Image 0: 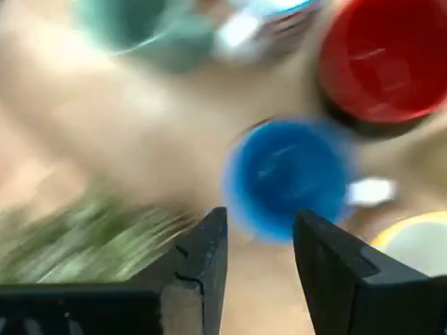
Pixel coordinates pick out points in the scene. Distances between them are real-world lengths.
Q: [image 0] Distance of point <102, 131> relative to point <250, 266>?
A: approx. 21.6 cm
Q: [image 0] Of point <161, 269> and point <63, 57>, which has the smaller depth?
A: point <161, 269>
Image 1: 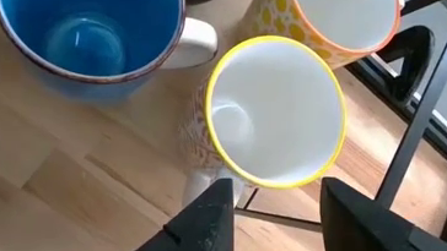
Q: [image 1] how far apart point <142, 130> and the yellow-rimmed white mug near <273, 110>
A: approx. 10.0 cm
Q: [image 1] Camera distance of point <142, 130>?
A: approx. 29.5 cm
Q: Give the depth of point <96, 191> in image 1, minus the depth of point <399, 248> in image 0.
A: 13.2 cm
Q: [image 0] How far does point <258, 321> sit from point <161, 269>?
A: approx. 29.2 cm
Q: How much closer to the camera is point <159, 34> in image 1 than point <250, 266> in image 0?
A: 9.1 cm
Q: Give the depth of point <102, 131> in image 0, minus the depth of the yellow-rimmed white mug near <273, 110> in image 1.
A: 7.7 cm
